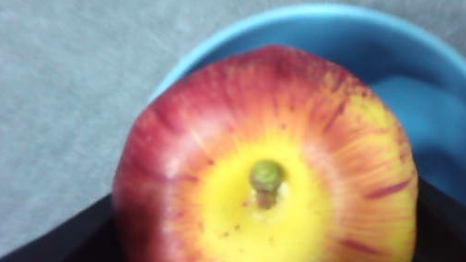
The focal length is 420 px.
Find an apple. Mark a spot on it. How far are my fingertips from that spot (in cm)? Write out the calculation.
Where the fingertips would meet: at (276, 183), depth: about 12.3 cm
Apple: at (264, 185), depth: about 8.3 cm
Ahead = object depth - fingertip depth = 8.3 - 12.3 = -4.0 cm
Right of the fingertips: about -0.3 cm
Down from the fingertips: about -0.9 cm
Distance = sqrt(ahead^2 + right^2 + down^2) = sqrt((-4.0)^2 + (-0.3)^2 + (-0.9)^2) = 4.1 cm
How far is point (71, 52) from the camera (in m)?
0.192
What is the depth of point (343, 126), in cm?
8.5
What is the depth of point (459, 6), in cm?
18.6
